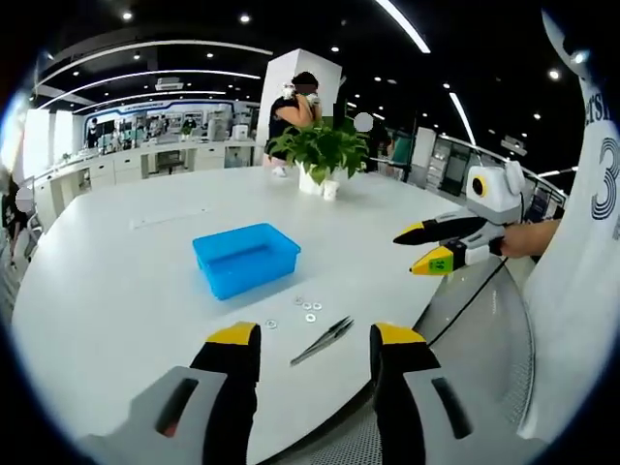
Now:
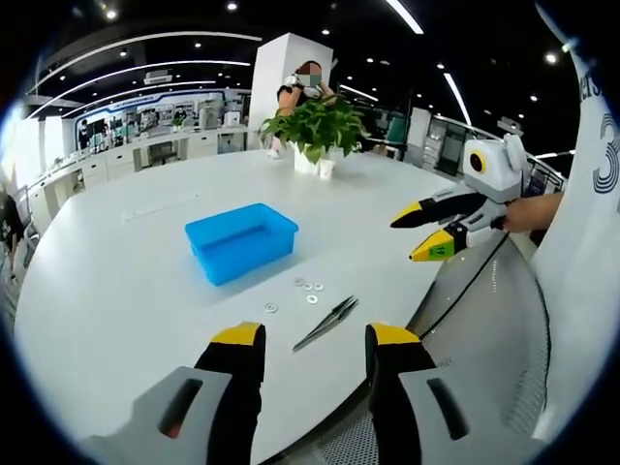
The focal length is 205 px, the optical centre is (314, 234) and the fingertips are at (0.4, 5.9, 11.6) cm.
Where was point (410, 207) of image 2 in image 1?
[413, 226]
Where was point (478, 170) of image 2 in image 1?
[479, 194]
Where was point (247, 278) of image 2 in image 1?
[250, 294]
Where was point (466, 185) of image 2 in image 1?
[467, 209]
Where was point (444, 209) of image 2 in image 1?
[445, 230]
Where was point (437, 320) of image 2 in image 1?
[431, 339]
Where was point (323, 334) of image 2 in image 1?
[319, 350]
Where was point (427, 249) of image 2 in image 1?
[427, 262]
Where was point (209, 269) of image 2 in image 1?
[214, 284]
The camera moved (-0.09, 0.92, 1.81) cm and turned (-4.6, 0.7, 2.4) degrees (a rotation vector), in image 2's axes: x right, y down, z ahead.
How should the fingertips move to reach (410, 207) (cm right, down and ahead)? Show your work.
In image 1: (413, 226)
Lens distortion: small
Without the rotation = (413, 226) rotated by (4.6, -0.7, -2.4) degrees = (410, 205)
Shift in y = 205 - 207 = -2 px, too small to triangulate
Depth: about 24.1 cm
Right of the camera: about 12.3 cm
Down from the camera: about -3.4 cm
From the fingertips = (right, down, depth) - fingertips = (12.3, -3.4, 24.1) - (0.4, 5.9, 11.6) = (11.9, -9.3, 12.5) cm
Between the fingers? no
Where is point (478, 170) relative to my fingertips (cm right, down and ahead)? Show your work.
In image 1: (479, 194)
Lens distortion: too large to triangulate
Depth: about 17.4 cm
Right of the camera: about 19.2 cm
Down from the camera: about -7.4 cm
From the fingertips = (right, down, depth) - fingertips = (19.2, -7.4, 17.4) - (0.4, 5.9, 11.6) = (18.8, -13.3, 5.8) cm
Between the fingers? no
